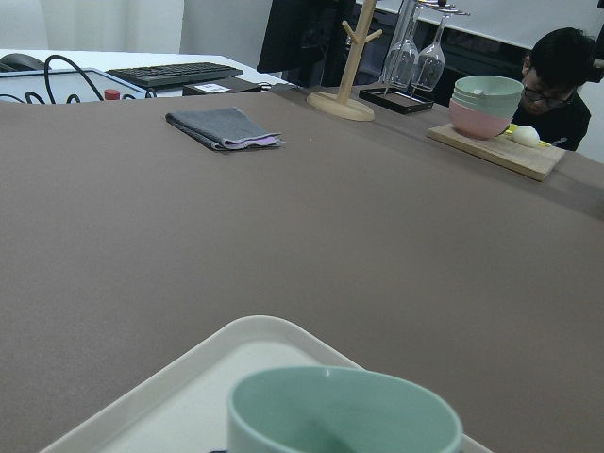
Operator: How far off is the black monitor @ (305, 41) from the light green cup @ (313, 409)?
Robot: About 96.4 cm.
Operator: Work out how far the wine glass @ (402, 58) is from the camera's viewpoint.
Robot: About 113.5 cm.
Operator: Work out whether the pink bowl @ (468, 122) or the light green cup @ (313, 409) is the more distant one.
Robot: The pink bowl.
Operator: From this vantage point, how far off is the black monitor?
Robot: About 100.7 cm.
